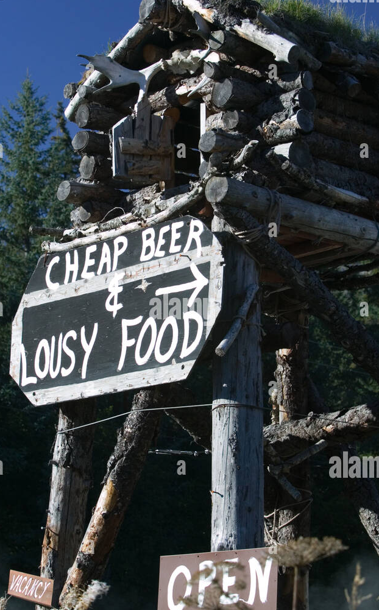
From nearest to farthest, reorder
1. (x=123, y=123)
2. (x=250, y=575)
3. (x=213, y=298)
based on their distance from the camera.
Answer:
(x=250, y=575)
(x=213, y=298)
(x=123, y=123)

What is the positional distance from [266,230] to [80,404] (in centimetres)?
302

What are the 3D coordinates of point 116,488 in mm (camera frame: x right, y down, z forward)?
(-711, 1792, 8999)

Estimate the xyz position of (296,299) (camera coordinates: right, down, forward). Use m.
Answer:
(1.11, -0.06, 9.68)

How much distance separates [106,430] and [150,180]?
1766 cm

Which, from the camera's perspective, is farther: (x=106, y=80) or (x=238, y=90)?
(x=106, y=80)

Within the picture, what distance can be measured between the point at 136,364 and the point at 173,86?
2.99 m

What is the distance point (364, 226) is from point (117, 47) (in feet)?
9.76

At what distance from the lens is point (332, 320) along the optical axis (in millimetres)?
8010

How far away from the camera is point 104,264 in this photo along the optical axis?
318 inches

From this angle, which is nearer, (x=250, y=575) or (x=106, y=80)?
(x=250, y=575)

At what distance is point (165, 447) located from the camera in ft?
89.0

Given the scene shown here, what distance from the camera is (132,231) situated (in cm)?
790

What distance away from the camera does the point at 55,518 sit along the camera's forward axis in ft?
29.6

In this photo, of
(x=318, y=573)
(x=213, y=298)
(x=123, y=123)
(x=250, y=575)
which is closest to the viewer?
(x=250, y=575)

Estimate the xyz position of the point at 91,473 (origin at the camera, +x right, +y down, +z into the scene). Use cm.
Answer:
(-97, 166, 910)

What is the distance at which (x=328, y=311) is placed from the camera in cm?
793

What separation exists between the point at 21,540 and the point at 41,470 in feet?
6.55

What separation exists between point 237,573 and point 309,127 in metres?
3.74

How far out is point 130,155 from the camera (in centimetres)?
868

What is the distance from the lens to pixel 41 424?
2507 centimetres

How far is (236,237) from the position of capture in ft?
23.5

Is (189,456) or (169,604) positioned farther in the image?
(189,456)
